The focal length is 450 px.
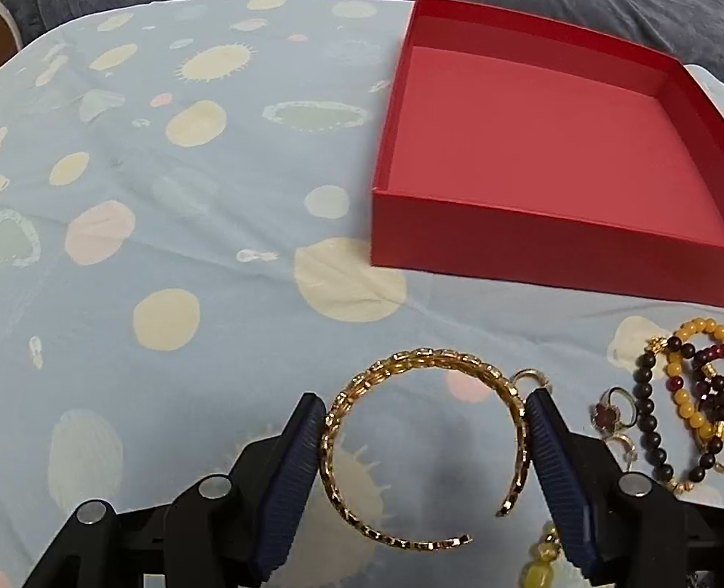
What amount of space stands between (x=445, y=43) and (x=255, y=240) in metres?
0.24

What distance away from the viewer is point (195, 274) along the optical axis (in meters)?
0.21

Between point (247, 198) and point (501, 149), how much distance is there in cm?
15.7

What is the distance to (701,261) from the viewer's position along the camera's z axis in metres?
0.17

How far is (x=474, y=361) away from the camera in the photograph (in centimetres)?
12.5

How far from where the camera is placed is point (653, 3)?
2.160 ft

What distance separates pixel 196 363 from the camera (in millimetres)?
183

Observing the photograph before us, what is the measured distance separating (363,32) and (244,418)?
0.34 meters

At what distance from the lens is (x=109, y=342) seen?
0.19 meters

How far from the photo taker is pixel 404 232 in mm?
187

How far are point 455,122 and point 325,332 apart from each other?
6.80 inches

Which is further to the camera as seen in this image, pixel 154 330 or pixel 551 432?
pixel 154 330

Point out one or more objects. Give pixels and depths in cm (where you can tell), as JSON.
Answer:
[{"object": "spotted blue cloth", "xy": [145, 247], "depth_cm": 21.7}, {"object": "red box", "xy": [567, 247], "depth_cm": 17.8}, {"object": "gold bangle", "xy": [422, 450]}]

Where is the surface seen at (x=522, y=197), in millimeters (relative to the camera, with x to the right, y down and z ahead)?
(91, -55, 239)

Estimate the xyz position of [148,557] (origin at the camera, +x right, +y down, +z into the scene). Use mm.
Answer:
(-41, 48, 66)

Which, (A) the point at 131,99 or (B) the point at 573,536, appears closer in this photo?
(B) the point at 573,536

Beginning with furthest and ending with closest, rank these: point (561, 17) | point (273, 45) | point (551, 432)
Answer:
1. point (561, 17)
2. point (273, 45)
3. point (551, 432)

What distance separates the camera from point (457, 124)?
0.27 meters
